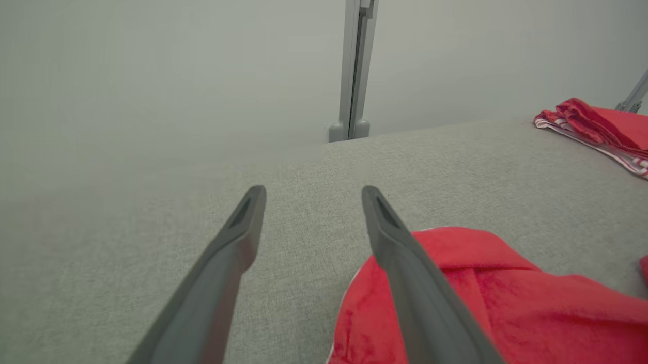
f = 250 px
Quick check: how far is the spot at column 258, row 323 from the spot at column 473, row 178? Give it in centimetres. 25.1 cm
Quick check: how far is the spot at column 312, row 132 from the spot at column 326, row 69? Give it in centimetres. 15.9 cm
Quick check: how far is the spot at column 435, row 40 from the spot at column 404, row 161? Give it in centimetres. 43.4 cm
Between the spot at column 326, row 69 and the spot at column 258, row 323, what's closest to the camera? The spot at column 258, row 323
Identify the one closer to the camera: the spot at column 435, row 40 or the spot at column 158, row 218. The spot at column 158, row 218
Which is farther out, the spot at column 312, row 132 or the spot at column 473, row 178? The spot at column 312, row 132
